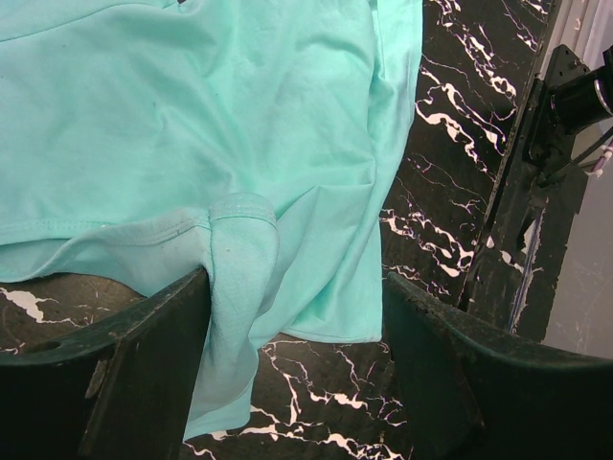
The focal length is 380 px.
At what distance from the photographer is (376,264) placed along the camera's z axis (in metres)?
0.355

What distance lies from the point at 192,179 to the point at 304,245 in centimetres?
10.2

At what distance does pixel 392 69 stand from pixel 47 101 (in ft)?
1.011

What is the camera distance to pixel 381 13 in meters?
0.398

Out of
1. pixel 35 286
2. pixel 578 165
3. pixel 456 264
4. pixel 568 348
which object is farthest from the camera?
pixel 578 165

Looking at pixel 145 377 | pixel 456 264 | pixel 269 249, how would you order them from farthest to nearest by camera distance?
pixel 456 264
pixel 269 249
pixel 145 377

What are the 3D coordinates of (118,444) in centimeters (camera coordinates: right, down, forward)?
(-3.7, 4.4, 7.7)

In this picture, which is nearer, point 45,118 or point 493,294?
point 45,118

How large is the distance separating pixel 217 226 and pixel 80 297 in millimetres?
172

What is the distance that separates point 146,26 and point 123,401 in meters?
0.297

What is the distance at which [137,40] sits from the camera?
28.5 centimetres

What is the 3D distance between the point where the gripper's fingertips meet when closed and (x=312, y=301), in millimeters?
169

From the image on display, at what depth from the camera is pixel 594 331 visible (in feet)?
1.548

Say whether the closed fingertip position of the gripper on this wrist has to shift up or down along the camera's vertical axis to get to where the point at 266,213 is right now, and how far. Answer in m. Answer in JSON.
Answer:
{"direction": "up", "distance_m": 0.027}

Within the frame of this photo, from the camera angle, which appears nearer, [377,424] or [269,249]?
[269,249]

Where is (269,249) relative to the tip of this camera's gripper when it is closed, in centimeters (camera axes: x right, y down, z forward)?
(-1.0, -1.2, 0.4)

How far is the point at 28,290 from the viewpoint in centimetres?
25.4

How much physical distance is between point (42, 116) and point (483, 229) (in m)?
0.428

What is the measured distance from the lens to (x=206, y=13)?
308mm

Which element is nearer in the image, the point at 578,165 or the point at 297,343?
the point at 297,343

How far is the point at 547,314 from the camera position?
1.449 feet

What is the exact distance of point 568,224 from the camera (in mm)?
479

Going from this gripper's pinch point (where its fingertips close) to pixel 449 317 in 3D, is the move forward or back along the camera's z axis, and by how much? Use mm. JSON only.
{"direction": "back", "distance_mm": 54}

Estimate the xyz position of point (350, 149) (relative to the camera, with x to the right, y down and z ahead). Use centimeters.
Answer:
(4.4, -7.2, 32.6)

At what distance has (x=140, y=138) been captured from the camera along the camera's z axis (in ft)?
0.943

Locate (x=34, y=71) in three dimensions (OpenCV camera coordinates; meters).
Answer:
(-0.186, -0.113, 0.261)

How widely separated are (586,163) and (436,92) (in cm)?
26.4
